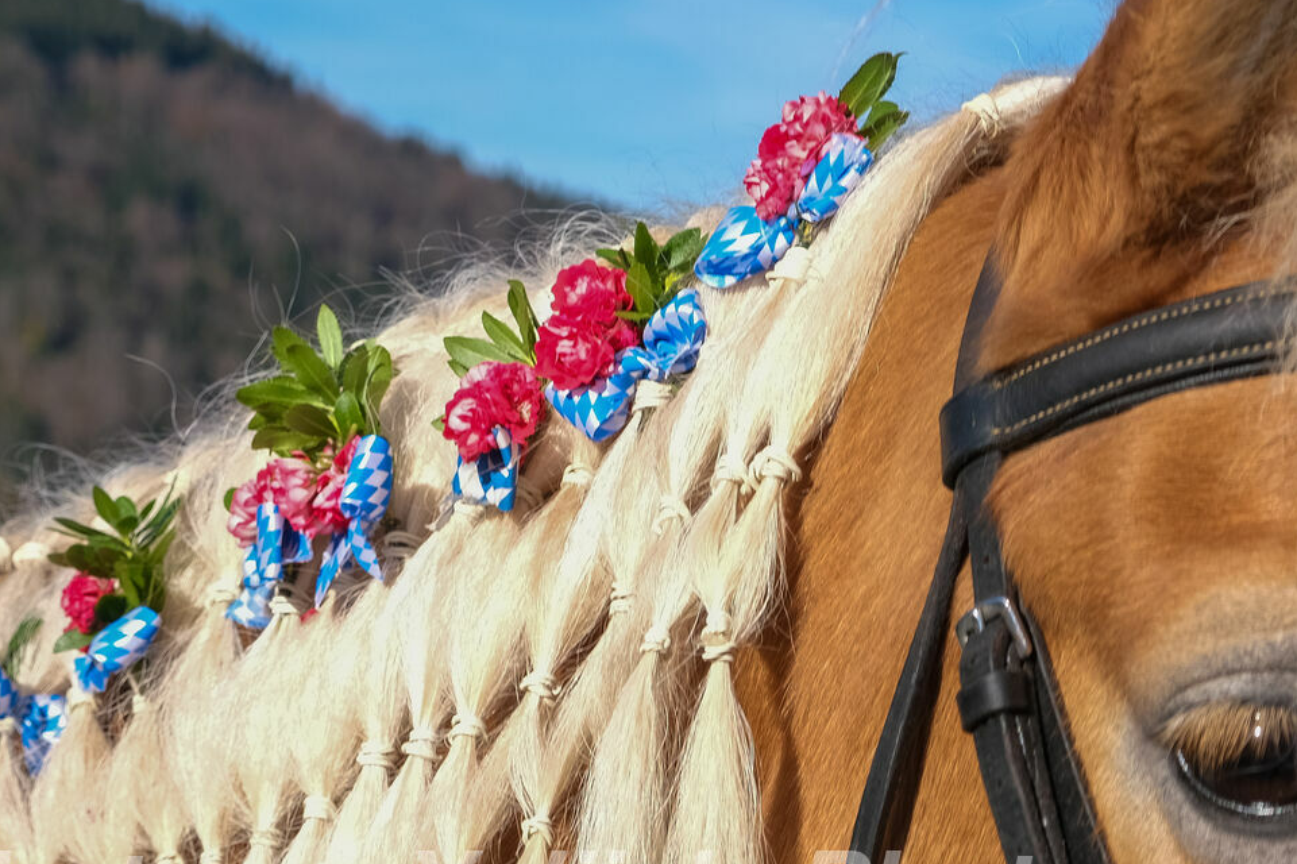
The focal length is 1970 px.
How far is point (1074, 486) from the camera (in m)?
0.59
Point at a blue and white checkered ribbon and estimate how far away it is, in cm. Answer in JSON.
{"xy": [359, 513], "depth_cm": 74.3}
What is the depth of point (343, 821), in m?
0.70
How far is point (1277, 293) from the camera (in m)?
0.56
